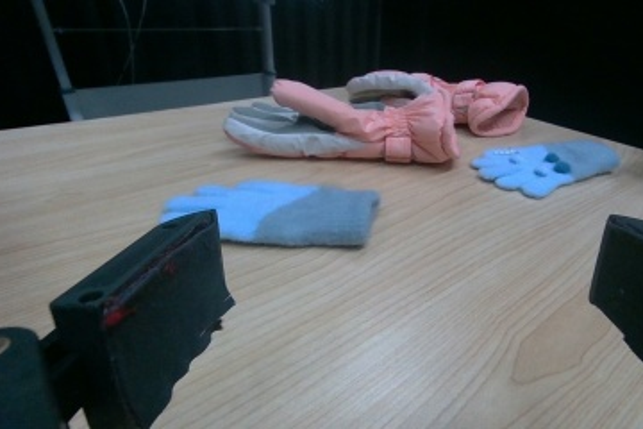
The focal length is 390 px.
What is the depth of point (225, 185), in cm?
29.7
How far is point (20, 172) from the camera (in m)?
0.298
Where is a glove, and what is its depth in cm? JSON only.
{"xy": [275, 213], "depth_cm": 24.2}
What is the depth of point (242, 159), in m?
0.339
